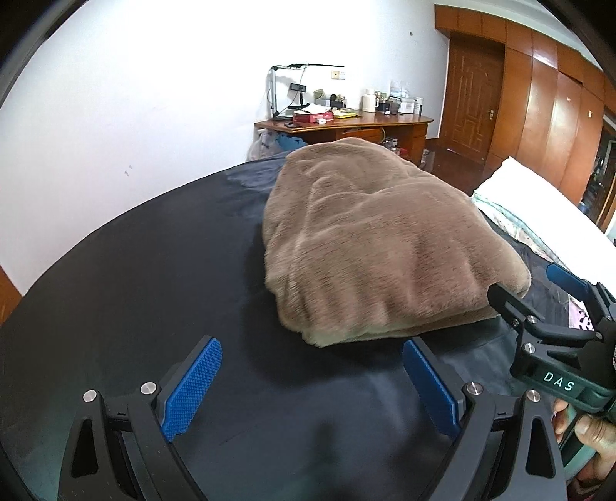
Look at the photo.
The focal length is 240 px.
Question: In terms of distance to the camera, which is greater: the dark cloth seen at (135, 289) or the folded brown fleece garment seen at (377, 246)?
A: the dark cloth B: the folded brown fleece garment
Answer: A

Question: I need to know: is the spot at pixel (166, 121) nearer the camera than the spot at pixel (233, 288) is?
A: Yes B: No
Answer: B

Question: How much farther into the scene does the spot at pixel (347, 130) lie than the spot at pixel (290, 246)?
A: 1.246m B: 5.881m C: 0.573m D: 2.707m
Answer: A

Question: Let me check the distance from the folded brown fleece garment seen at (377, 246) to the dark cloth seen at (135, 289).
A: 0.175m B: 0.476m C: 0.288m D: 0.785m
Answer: C

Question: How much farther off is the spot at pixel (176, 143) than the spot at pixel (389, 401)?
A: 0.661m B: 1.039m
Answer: B

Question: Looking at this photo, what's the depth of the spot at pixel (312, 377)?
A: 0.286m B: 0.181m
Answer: B

